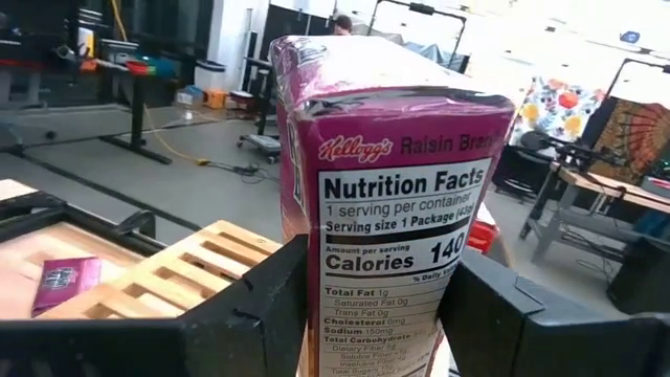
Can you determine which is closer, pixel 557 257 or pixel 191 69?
pixel 557 257

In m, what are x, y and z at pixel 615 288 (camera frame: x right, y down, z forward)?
(2.212, 0.806, 2.708)

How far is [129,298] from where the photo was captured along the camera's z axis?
0.23m

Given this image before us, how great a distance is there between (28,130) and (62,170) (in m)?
0.85

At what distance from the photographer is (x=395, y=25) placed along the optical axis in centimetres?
398.7

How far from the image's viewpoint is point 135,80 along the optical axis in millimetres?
2891

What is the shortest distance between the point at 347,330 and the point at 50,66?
8.567 ft

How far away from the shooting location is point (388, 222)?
6.7 cm

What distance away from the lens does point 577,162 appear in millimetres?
3107

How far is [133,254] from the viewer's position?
527 millimetres

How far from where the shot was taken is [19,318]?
383 mm

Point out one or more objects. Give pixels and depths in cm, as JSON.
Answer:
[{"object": "purple Raisin Bran box", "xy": [393, 219], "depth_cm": 6.7}]

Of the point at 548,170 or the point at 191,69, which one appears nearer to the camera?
the point at 548,170

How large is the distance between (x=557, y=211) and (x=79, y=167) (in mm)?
3860

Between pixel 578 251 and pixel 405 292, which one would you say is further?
pixel 578 251

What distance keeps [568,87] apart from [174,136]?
4.74 m

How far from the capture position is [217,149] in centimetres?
371.6

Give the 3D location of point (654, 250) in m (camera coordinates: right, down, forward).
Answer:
(2.308, 0.457, 2.469)
